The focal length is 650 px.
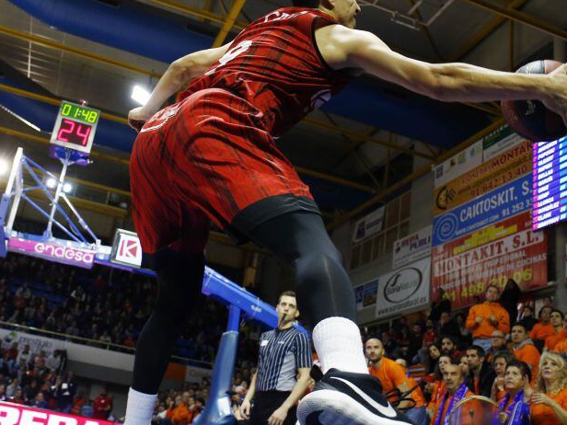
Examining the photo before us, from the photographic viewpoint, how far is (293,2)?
227cm

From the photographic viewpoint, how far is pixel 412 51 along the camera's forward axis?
15.3 m

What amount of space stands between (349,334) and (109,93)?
1883 centimetres

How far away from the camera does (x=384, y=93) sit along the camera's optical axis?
13693 mm

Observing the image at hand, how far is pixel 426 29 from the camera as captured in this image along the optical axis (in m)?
13.1

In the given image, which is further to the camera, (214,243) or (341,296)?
(214,243)

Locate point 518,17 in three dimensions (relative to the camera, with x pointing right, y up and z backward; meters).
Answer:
(4.14, 3.43, -11.28)

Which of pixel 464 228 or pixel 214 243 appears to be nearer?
pixel 464 228

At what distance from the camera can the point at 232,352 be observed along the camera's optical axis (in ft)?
25.1

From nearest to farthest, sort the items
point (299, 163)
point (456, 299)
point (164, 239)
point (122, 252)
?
point (164, 239)
point (122, 252)
point (456, 299)
point (299, 163)

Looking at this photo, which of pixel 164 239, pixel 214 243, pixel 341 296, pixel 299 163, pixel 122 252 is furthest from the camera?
pixel 214 243

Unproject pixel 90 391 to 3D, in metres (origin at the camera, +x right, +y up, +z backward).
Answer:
(-6.45, -5.98, -21.91)

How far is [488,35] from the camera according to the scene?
47.4 feet

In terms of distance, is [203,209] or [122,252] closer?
[203,209]

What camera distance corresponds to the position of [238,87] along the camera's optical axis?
1927 millimetres

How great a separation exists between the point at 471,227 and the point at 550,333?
5.16m

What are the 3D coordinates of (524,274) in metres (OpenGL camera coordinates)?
(4.31, -1.11, -11.62)

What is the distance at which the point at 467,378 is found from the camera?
7.96 meters

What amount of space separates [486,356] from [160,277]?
22.2 feet

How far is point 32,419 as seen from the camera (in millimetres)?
13458

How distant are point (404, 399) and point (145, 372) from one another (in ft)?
14.5

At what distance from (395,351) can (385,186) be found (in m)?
6.26

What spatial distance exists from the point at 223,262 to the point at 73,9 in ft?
54.0
